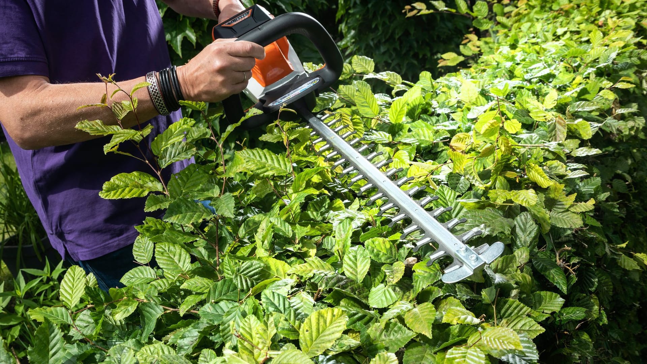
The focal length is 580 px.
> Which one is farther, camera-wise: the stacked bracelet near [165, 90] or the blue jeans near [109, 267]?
blue jeans
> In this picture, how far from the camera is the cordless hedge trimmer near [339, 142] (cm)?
81.4
